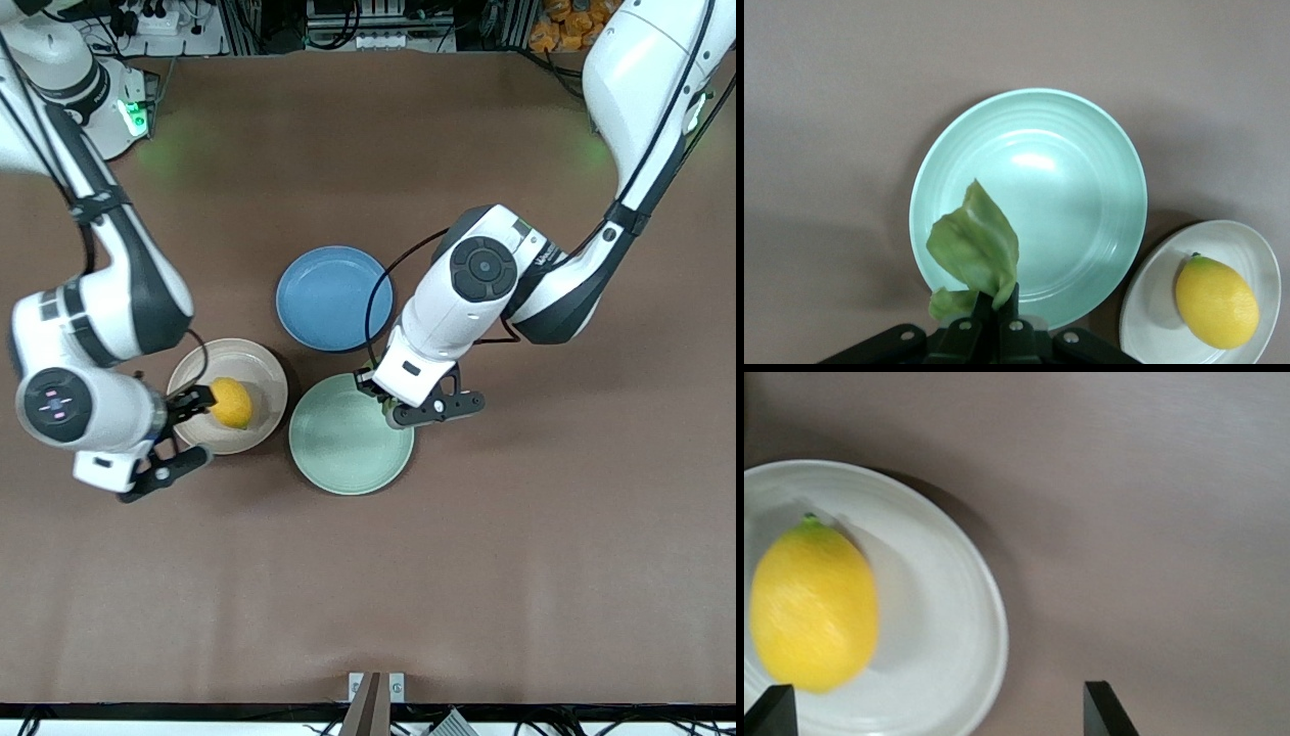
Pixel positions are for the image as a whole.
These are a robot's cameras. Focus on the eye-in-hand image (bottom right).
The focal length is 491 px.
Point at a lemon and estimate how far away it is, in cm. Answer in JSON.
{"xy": [814, 605], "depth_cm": 22.5}
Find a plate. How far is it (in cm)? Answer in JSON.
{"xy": [945, 621], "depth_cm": 27.0}
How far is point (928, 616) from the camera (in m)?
0.271
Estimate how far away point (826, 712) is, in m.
0.299
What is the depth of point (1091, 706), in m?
0.138
